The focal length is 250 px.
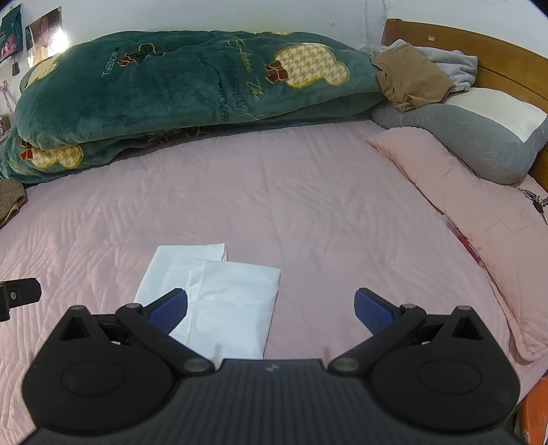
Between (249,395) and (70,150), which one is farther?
(70,150)

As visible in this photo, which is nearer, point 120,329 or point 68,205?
point 120,329

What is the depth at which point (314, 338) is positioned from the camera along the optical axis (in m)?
0.281

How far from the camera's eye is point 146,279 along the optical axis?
0.328 metres

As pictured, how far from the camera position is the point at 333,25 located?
3.230 feet

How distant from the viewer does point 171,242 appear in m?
0.403

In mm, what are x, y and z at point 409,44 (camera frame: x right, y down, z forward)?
(482, -656, 617)

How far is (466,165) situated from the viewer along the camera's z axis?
0.475m

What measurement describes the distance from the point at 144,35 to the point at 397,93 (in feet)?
3.373

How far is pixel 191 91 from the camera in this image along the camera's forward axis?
596 millimetres

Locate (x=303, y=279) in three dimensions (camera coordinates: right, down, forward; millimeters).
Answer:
(44, 67, 347)

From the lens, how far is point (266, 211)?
461mm

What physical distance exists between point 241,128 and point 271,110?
0.120 meters

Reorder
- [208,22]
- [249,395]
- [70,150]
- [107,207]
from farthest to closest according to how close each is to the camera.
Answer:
[208,22] > [70,150] > [107,207] > [249,395]

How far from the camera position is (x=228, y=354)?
25.9 cm

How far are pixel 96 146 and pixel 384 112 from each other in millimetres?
947

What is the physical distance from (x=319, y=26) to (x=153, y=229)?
1276mm

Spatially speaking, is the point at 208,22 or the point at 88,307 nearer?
the point at 88,307

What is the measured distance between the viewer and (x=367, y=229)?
422 mm

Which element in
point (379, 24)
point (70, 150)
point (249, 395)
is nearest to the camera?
point (249, 395)

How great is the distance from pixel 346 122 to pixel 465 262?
657mm

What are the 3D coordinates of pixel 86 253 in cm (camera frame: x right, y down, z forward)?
(-34.3, 4.2, 37.7)

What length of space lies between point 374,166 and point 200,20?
107.3 centimetres
